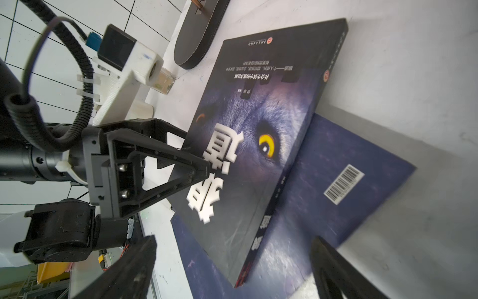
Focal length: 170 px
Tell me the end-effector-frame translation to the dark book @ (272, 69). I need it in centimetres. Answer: right by 3.6 centimetres; up by 8.1 centimetres; forward by 10.6 centimetres
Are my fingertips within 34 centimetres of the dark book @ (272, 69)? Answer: yep
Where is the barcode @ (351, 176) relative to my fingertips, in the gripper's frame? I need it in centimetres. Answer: right by 7.7 centimetres; up by 2.4 centimetres; forward by 2.9 centimetres
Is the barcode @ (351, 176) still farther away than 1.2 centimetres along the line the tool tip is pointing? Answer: yep
